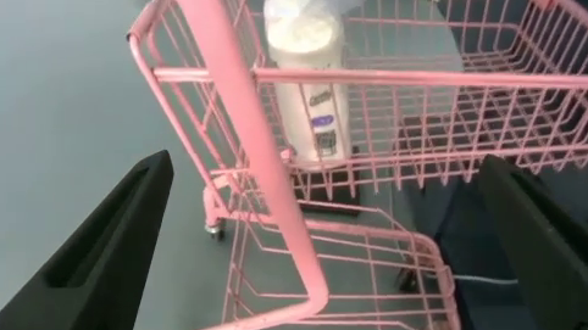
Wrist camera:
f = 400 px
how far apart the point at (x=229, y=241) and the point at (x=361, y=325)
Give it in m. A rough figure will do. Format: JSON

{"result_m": 0.41}

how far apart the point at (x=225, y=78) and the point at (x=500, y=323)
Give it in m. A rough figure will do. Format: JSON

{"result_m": 0.83}

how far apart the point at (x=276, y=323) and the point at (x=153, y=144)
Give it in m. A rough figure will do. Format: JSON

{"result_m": 1.05}

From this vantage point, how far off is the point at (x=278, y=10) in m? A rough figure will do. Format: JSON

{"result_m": 0.44}

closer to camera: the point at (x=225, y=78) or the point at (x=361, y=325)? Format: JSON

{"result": "point at (x=225, y=78)"}

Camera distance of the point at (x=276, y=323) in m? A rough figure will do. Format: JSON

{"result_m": 0.62}

